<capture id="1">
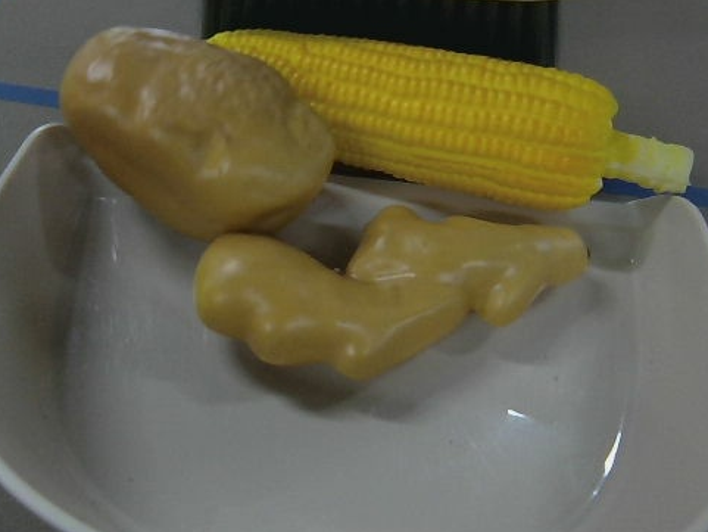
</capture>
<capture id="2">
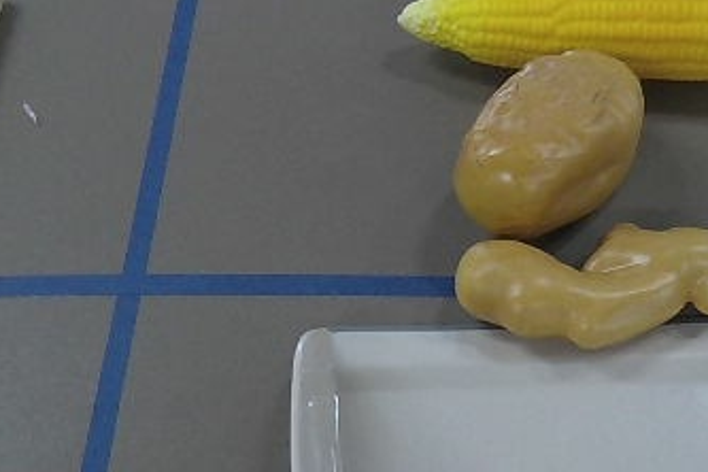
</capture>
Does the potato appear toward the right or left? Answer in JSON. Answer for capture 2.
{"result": "right"}
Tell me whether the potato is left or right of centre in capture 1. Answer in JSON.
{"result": "left"}
